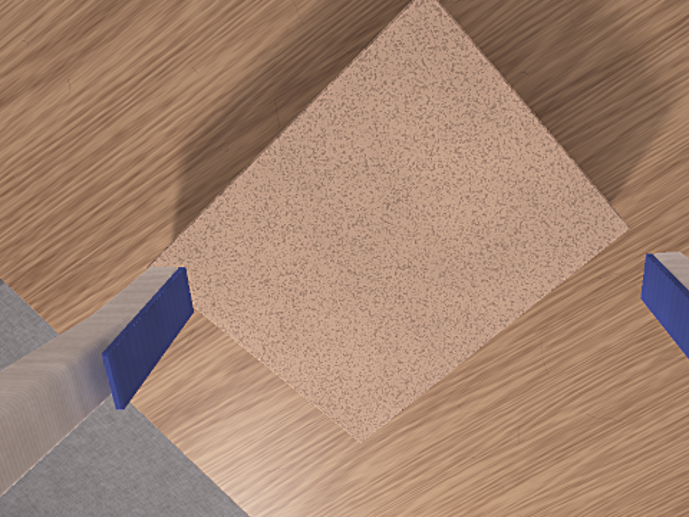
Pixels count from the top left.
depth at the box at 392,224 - 0.26m
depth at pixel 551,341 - 0.32m
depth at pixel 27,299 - 0.30m
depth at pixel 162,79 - 0.26m
